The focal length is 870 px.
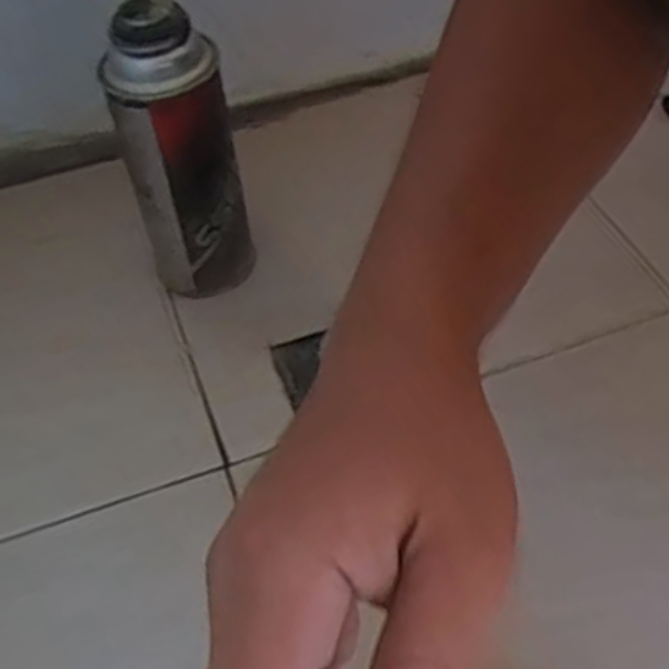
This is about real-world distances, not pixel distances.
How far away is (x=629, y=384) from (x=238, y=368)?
22.7cm

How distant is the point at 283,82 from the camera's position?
1.988ft

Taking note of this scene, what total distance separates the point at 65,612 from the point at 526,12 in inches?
13.73

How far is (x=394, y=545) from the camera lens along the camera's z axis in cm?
21.5

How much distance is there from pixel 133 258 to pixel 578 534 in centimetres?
34.0

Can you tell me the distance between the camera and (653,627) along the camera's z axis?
412mm

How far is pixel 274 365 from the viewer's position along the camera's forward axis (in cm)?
52.3

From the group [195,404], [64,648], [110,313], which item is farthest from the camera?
[110,313]

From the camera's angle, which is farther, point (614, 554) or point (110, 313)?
point (110, 313)

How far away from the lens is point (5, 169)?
624 mm

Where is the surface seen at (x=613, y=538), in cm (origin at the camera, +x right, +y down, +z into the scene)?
(13.9, 10.1, 44.5)

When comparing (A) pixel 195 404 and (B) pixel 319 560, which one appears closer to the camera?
(B) pixel 319 560

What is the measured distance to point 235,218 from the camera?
1.725 ft

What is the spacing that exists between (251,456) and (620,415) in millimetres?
207

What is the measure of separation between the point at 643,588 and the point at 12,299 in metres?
0.424

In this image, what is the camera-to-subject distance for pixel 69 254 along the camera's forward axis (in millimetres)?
600

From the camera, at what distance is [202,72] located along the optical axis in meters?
0.442

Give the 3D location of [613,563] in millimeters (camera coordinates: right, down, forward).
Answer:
(136, 111, 435)

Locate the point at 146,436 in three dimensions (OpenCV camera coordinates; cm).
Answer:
(-10.9, 5.9, 50.5)

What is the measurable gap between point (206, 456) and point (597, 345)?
0.779 feet

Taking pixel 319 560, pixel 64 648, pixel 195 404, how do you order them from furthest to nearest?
pixel 195 404
pixel 64 648
pixel 319 560

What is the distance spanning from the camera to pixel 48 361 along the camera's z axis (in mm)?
549

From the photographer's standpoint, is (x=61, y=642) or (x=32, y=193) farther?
(x=32, y=193)
